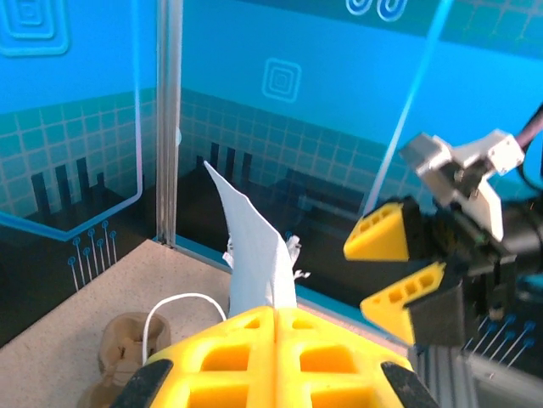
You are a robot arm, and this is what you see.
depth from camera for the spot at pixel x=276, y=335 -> Roughly 0.073 m.
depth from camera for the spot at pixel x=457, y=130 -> Roughly 0.578 m.
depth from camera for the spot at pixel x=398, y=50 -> Roughly 0.558 m.
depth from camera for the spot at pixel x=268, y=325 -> Roughly 0.077 m.
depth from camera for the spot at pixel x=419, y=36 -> Roughly 0.538 m.
